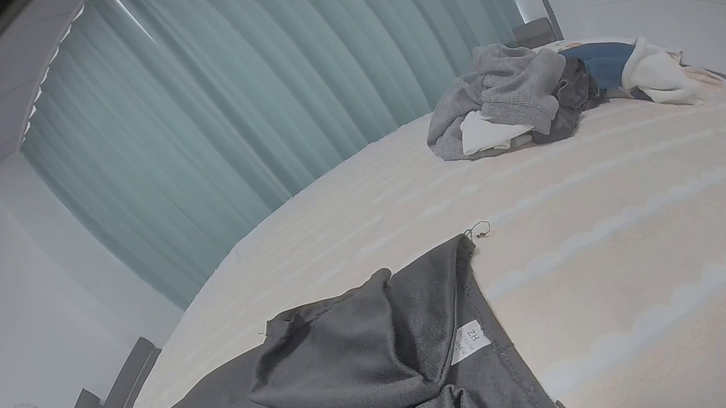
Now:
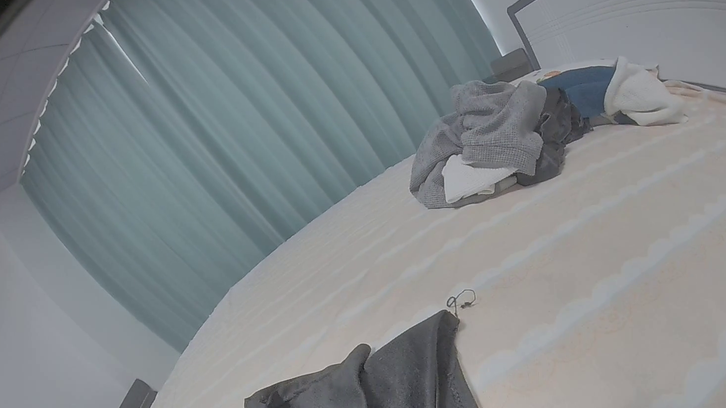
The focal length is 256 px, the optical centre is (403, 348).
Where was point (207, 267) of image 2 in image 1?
[214, 224]
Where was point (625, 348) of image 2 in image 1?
[620, 270]
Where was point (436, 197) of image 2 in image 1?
[453, 149]
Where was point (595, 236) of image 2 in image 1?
[600, 187]
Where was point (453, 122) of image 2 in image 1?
[473, 81]
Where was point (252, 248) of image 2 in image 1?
[259, 205]
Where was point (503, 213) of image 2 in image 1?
[517, 166]
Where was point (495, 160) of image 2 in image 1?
[512, 117]
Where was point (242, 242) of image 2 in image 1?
[250, 199]
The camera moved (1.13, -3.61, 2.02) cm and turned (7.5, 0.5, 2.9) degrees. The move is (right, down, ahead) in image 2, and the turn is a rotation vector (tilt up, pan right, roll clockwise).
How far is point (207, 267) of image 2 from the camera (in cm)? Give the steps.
Match in image 1: (214, 224)
Lens distortion: too large to triangulate
Depth by eye: about 151.6 cm
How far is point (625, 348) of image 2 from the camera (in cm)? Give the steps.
Match in image 1: (620, 270)
Lens distortion: too large to triangulate
Depth by eye: about 10.4 cm
